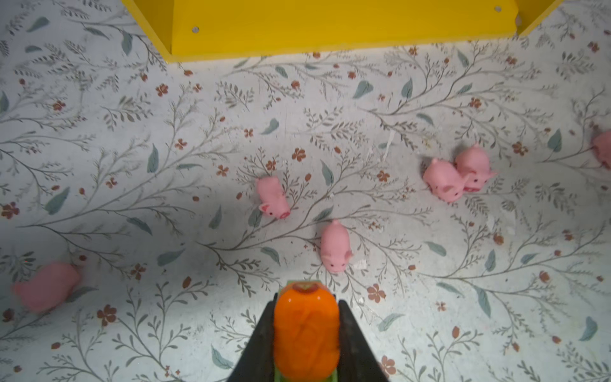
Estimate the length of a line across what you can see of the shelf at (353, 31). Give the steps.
True span ≈ 50.6 cm
Opposite edges: (143, 31), (530, 31)
Span in the image = 530 - 143 = 387 px
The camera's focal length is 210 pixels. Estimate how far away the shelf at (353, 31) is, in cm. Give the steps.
Depth = focal length * true span / span in the image = 210 * 50.6 / 387 = 27.5 cm
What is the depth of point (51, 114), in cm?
26.8
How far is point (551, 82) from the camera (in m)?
0.293
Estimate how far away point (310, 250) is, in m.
0.237
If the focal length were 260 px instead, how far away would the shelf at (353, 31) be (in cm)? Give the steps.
Depth = focal length * true span / span in the image = 260 * 50.6 / 387 = 34.0 cm
